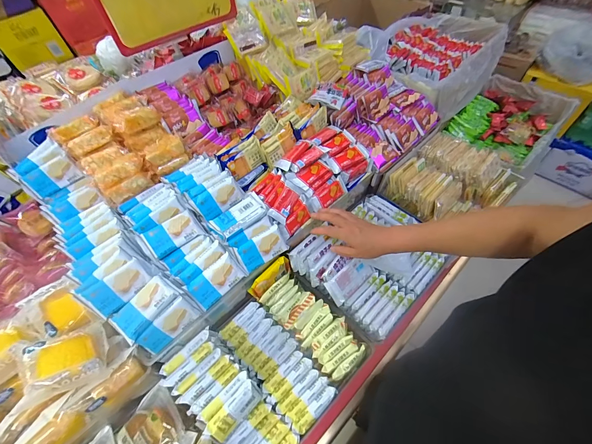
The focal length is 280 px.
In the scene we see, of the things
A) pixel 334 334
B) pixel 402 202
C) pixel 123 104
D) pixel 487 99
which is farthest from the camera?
pixel 487 99

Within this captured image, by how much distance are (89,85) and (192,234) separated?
2.484 feet

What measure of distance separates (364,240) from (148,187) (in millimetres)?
439

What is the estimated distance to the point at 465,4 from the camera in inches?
65.80

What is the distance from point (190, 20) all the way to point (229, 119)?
0.241m

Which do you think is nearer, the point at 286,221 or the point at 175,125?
the point at 286,221

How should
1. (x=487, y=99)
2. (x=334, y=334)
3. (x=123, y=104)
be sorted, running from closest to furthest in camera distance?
(x=334, y=334) → (x=123, y=104) → (x=487, y=99)

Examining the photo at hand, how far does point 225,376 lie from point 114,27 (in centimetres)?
72.9

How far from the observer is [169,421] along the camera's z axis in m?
0.459

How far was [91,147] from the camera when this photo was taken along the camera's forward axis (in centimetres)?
56.3

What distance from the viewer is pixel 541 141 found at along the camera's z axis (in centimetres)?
80.9

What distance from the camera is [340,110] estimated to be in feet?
2.218

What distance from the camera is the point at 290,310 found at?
1.818ft

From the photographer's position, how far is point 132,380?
0.443 metres

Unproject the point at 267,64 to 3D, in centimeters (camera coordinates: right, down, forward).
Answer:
(-7.1, -39.9, 71.5)

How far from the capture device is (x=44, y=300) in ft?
1.498

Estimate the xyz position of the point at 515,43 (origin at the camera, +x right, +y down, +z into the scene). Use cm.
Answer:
(116.9, -94.7, 149.6)

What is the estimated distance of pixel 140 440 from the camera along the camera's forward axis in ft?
1.454

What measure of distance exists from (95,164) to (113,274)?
24.5 centimetres

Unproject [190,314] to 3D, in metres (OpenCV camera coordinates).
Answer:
(-0.174, 0.153, 0.465)

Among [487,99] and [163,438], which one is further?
[487,99]

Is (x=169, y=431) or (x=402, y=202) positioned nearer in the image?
(x=169, y=431)

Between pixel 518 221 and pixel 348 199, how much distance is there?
37.8 cm
